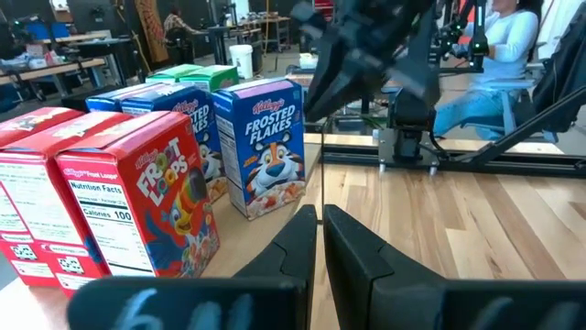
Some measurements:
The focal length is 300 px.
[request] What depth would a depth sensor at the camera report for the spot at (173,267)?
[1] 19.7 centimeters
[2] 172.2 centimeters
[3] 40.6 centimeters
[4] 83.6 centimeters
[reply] 1
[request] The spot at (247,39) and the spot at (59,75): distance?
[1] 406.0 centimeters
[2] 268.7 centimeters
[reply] 2
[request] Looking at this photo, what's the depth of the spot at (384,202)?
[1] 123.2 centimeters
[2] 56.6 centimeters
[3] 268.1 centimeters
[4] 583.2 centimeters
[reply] 2
